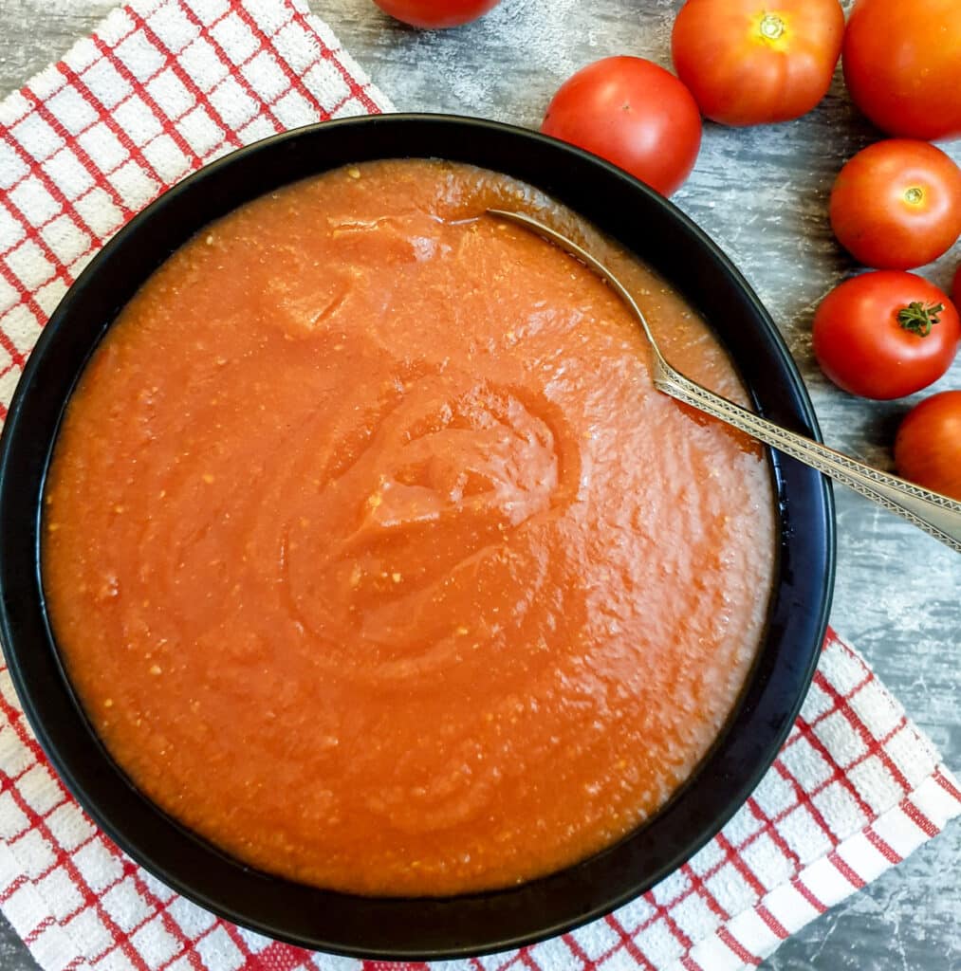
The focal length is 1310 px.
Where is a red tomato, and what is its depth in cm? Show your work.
Pixel: (630, 119)
Opposite edges: (562, 86), (695, 151)
Apparent size = sqrt((695 - 562)**2 + (151 - 86)**2) = 148 px
Physical size ~ 4.8 cm
Depth = focal length * physical size / apparent size = 1310 * 4.8 / 148 = 42.5 cm
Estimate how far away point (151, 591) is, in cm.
38.3
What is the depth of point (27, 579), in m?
0.39
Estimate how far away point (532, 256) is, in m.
0.40
